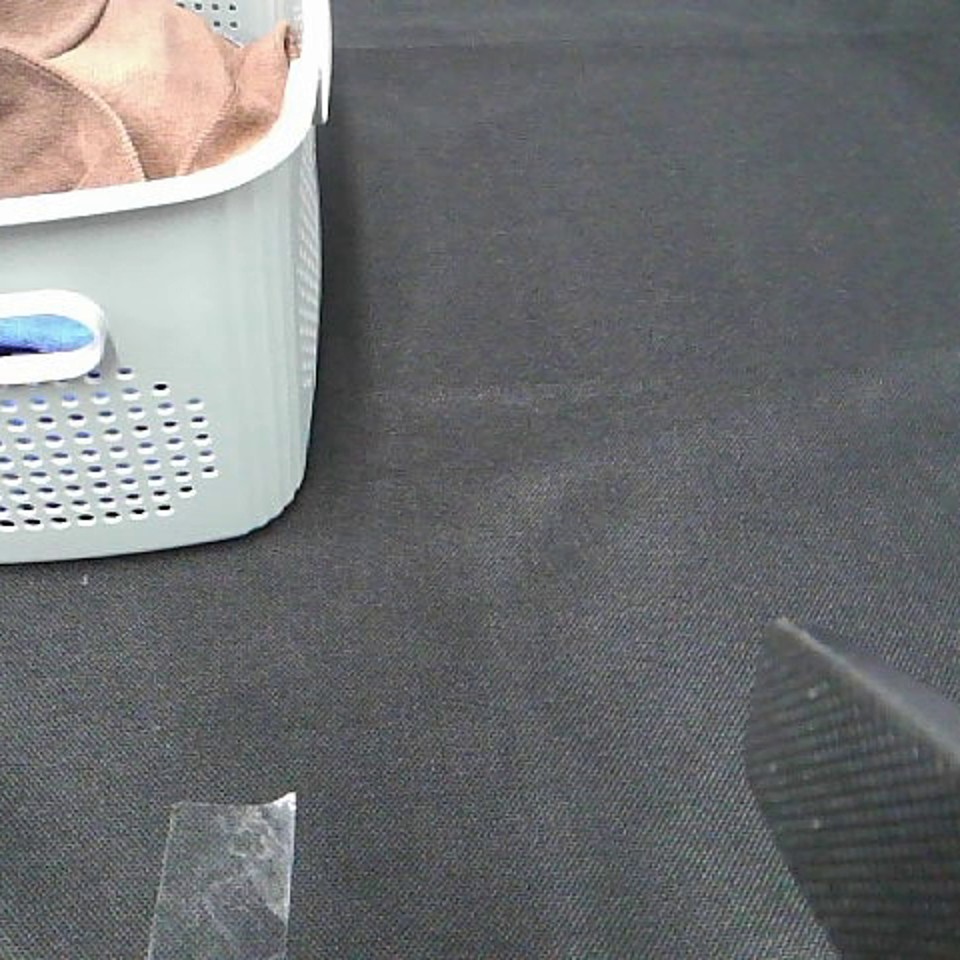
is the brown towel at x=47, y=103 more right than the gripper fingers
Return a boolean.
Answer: False
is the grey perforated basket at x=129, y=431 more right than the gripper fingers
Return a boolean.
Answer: False
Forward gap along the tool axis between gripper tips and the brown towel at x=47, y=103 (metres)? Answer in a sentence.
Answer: The forward distance from the fingertips along the gripper's axis to the brown towel at x=47, y=103 is 0.382 metres.
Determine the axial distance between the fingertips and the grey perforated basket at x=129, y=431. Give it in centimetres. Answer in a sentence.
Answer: The approach depth from the fingertips to the grey perforated basket at x=129, y=431 is about 23.0 centimetres.
